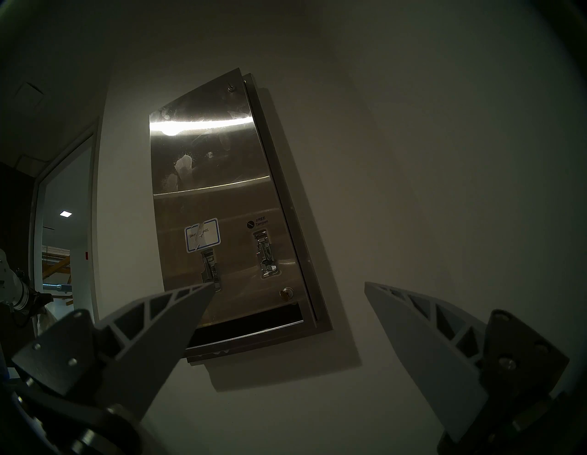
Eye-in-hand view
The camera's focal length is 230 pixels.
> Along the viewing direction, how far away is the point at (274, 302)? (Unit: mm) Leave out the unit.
409
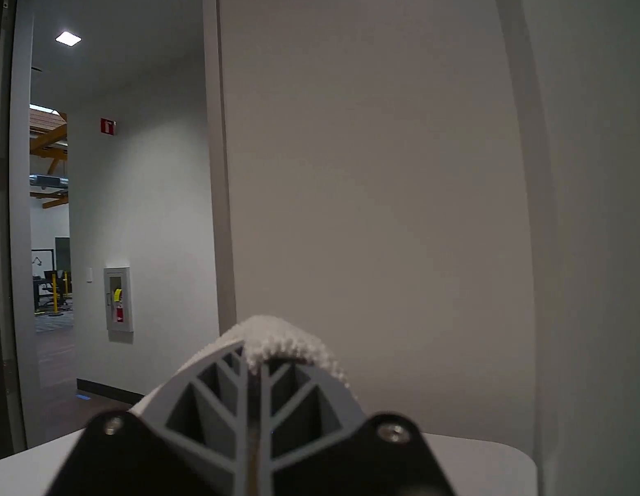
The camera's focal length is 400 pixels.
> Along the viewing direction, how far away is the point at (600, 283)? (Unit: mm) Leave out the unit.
230
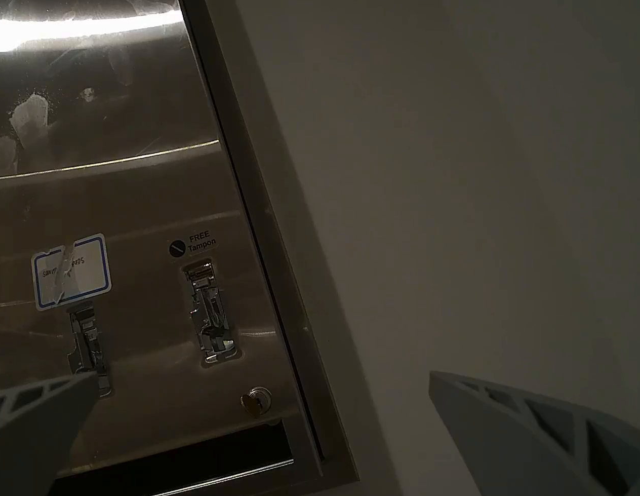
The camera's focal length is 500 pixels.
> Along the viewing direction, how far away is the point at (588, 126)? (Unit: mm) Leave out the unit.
455
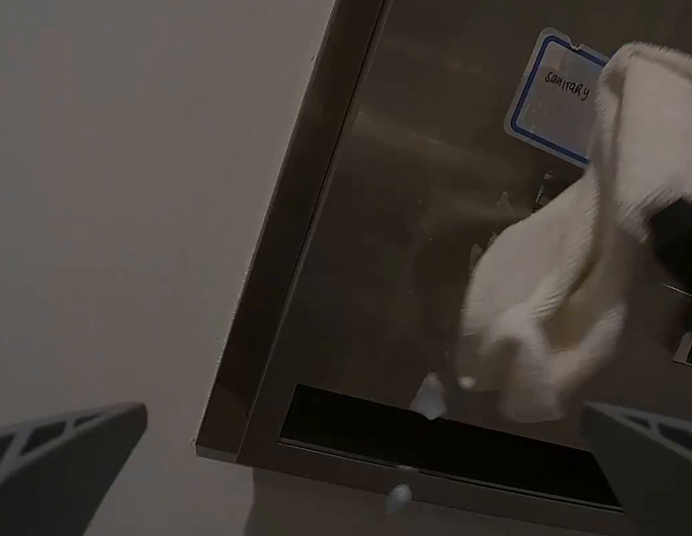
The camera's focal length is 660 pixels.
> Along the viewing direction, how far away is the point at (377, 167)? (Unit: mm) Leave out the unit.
320
